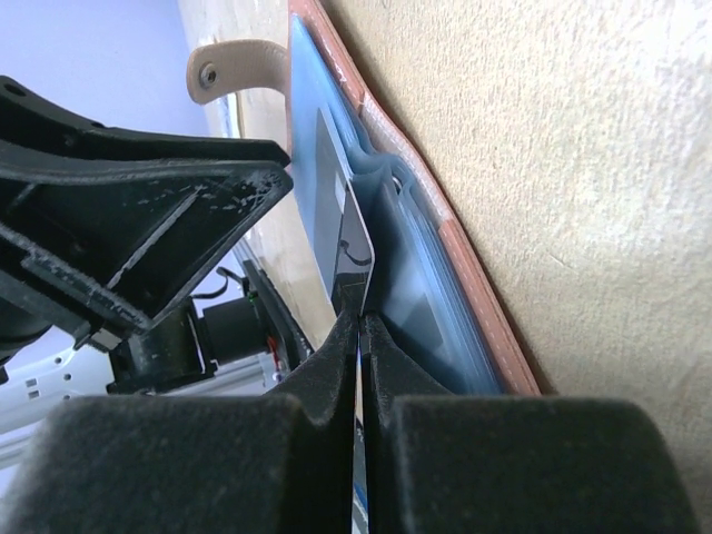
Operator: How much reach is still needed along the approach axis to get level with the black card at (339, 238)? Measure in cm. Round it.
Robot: 2 cm
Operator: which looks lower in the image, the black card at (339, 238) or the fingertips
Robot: the fingertips
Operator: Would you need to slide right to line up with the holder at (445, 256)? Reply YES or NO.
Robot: YES
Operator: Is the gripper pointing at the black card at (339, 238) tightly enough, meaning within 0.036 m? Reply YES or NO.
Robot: YES
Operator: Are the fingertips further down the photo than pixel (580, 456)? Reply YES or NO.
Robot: NO
